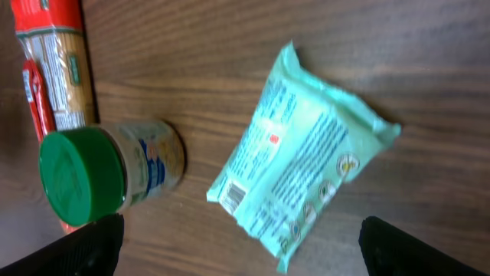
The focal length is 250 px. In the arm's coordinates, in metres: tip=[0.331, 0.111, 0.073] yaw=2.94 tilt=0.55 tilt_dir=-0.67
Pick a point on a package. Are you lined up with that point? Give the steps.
Package: pixel (48, 18)
Going straight down, the gripper lands at: (302, 169)
Error right in the picture: about -0.249 m
Error up in the picture: about 0.119 m
Picture right, in the arm's axes = (cos(yaw), sin(yaw)) = (cos(2.94), sin(2.94)) = (-0.980, 0.200)
Picture up, in the arm's axes = (-sin(yaw), cos(yaw)) = (-0.200, -0.980)
Move = error right * picture right + error up * picture up = -0.249 * (-0.980, 0.200) + 0.119 * (-0.200, -0.980) = (0.220, -0.166) m
Target = tip + move = (0.331, 0.111) + (0.220, -0.166) = (0.551, -0.055) m
Distance to move = sqrt(0.220^2 + (-0.166)^2) = 0.276 m
Lined up (within 0.02 m)? 0.276 >= 0.02, so no
